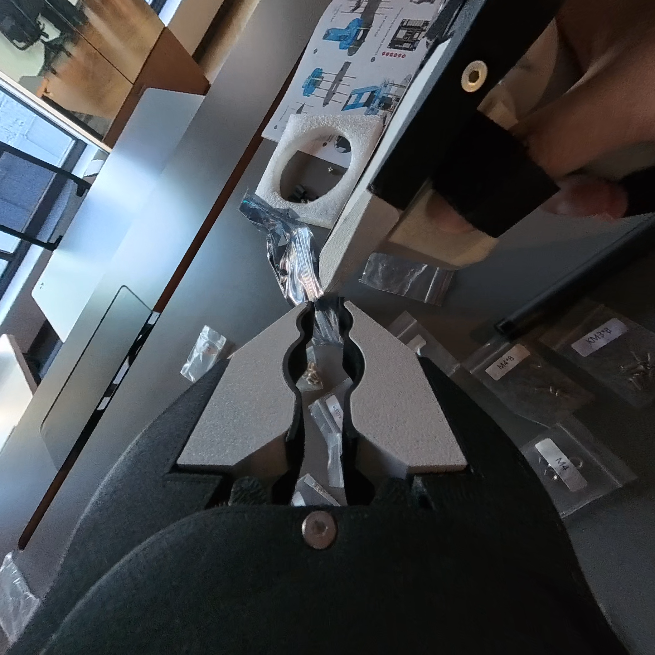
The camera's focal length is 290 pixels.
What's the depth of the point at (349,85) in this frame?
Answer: 12.6 inches
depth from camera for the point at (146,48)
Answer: 81.1 inches
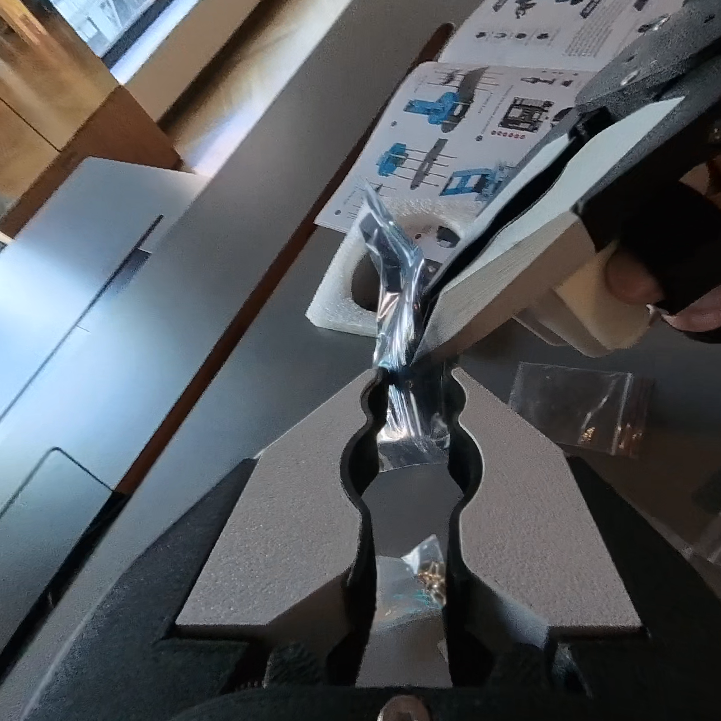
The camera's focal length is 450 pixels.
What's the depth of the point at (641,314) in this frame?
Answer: 5.5 inches
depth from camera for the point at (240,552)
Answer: 3.0 inches
